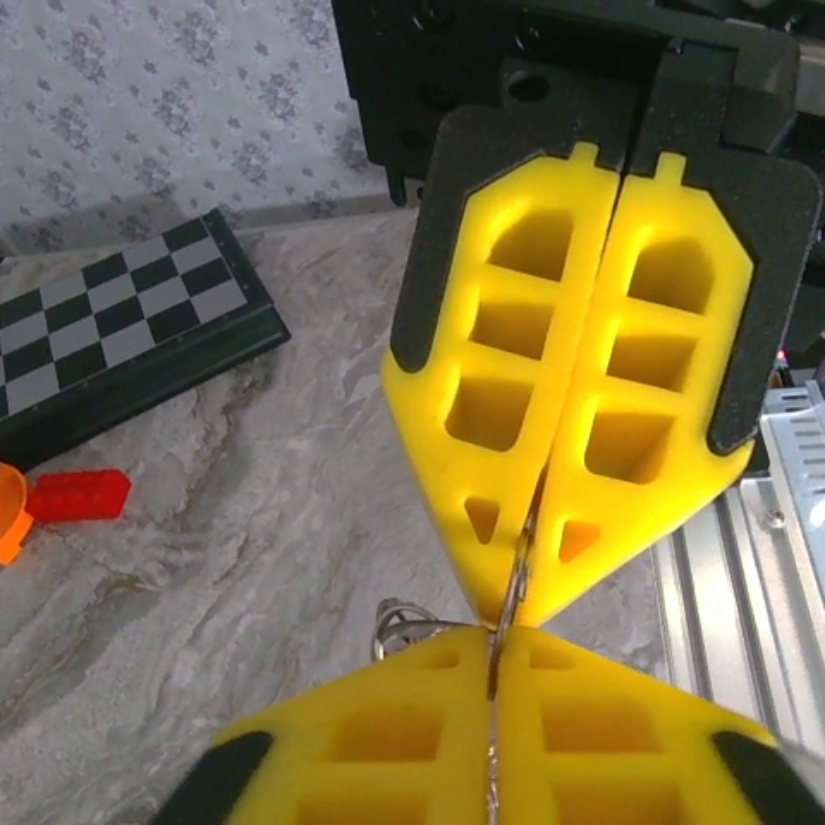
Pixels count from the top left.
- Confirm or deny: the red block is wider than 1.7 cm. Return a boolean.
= True
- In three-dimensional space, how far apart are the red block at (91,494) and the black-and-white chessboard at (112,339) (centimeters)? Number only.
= 14.2
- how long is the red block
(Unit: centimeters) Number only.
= 7.2
